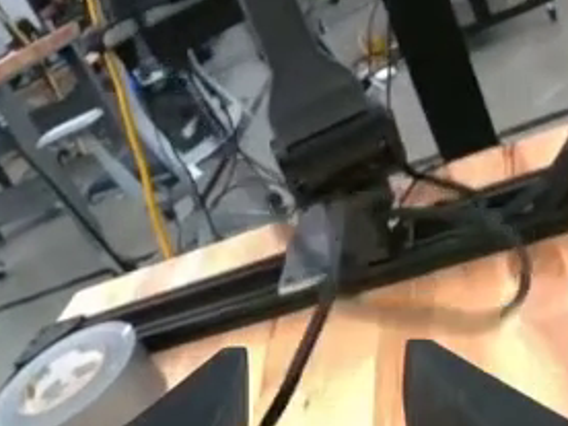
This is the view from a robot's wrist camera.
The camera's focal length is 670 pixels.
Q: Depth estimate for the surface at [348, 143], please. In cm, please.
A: Looks like 47.4 centimeters.
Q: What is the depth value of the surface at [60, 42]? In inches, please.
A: Somewhere near 105.7 inches.
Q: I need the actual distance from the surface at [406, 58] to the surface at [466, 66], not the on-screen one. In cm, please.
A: ~7.8 centimeters
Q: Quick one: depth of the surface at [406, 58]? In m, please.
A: The camera is 0.877 meters from the surface at [406, 58].
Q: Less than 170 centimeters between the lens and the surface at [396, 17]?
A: yep
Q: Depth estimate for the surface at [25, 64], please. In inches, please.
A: 98.1 inches.
